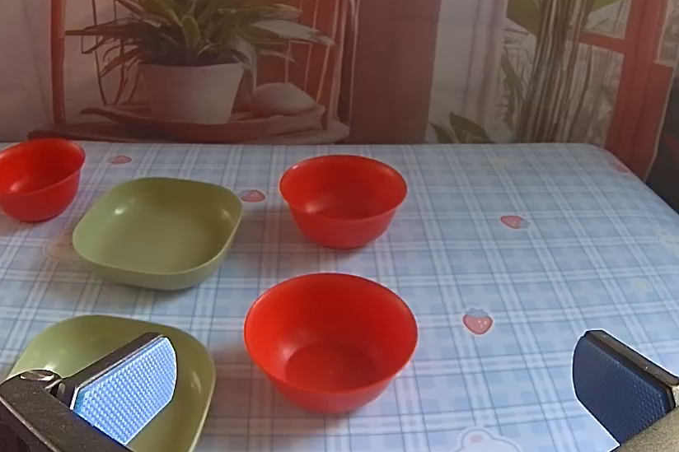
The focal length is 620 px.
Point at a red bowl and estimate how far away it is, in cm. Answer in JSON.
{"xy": [344, 198], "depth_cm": 62.4}
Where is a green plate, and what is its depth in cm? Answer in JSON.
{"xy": [152, 231], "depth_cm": 56.0}
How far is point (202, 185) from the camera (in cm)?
59.1
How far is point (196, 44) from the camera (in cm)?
78.4
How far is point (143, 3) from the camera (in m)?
0.74
